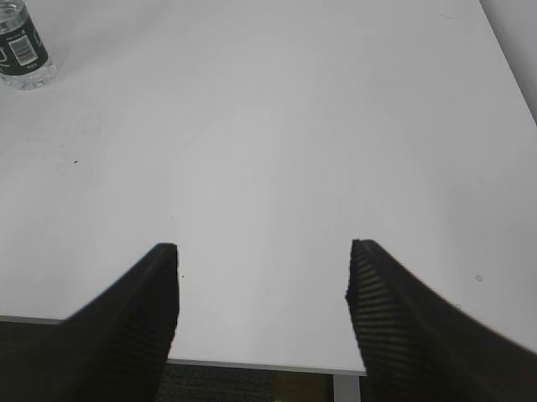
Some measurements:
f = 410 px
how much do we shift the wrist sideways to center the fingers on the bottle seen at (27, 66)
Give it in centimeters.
23.6 cm left
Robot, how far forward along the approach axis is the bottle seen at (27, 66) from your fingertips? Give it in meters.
0.339 m
